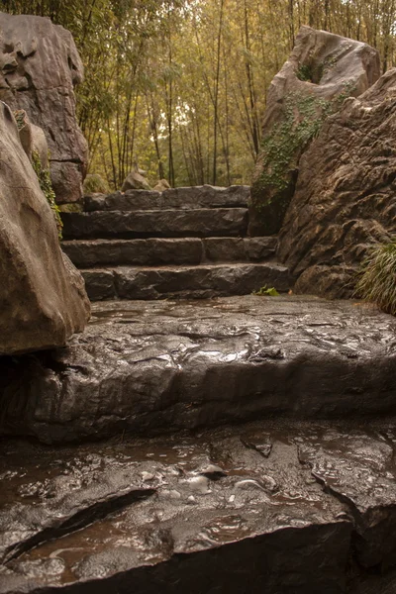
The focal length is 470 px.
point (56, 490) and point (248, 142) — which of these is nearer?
point (56, 490)

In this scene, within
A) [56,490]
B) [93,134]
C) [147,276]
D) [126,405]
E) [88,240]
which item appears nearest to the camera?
[56,490]

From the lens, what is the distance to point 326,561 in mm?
1735

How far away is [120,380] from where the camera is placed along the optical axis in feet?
7.27

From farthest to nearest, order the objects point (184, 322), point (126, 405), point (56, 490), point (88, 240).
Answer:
point (88, 240) → point (184, 322) → point (126, 405) → point (56, 490)

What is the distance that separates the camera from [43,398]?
2127mm

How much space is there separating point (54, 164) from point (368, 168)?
2.91m

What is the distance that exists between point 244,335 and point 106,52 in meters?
5.40

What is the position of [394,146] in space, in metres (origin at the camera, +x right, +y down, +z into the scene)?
(1.66, -1.28, 3.99)

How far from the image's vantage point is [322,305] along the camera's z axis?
12.2 feet

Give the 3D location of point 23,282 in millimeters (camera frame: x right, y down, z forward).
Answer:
(-662, -54, 1789)

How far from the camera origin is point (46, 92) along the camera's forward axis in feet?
15.2

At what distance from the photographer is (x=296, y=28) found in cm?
719

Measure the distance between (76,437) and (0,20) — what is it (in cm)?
444

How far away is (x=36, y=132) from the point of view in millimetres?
3402

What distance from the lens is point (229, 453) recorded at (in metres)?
2.09

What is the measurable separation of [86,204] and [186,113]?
18.1 feet

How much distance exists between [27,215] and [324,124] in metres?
3.66

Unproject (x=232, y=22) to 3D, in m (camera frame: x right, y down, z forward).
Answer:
(0.58, -4.70, 8.08)

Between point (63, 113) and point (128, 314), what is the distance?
2392mm

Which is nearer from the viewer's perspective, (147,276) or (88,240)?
(147,276)

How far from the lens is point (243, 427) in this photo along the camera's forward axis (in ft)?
7.57

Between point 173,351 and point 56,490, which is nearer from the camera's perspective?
point 56,490
